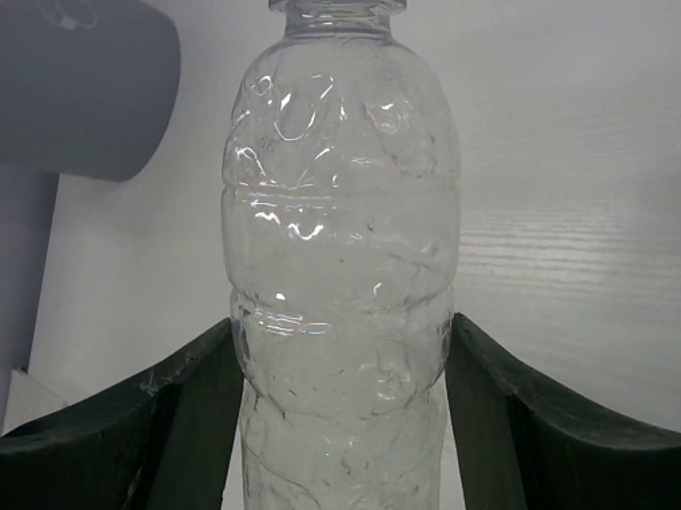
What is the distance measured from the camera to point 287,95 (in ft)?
0.40

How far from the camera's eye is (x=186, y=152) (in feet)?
1.66

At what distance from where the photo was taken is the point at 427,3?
32.5 centimetres

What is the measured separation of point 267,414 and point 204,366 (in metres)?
0.03

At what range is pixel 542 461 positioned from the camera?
65 mm

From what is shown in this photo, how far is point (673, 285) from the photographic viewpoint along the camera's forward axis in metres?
0.21

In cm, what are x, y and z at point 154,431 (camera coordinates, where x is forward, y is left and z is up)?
(8.2, 2.9, -2.7)

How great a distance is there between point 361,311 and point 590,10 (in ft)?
0.72

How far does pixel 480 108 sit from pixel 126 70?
0.35 m

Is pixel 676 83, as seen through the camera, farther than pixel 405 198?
Yes

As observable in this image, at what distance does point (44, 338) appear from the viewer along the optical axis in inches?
27.06

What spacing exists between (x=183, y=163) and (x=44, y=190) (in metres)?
0.36

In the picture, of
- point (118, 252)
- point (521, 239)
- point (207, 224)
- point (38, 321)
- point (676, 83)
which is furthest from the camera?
point (38, 321)

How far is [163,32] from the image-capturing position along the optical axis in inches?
20.77

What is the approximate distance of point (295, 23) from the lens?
0.422 ft

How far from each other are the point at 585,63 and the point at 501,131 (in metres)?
0.05

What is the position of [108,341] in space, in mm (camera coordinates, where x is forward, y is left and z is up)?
(562, 243, -91)

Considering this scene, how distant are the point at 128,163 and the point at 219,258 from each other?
7.42 inches

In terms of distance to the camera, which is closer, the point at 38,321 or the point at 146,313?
the point at 146,313

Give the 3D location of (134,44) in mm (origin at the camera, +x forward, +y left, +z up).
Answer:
(498, 192, 196)

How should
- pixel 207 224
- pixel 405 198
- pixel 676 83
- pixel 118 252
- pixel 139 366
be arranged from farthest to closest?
pixel 118 252
pixel 139 366
pixel 207 224
pixel 676 83
pixel 405 198

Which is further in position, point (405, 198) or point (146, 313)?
point (146, 313)

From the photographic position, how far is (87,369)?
1.930ft
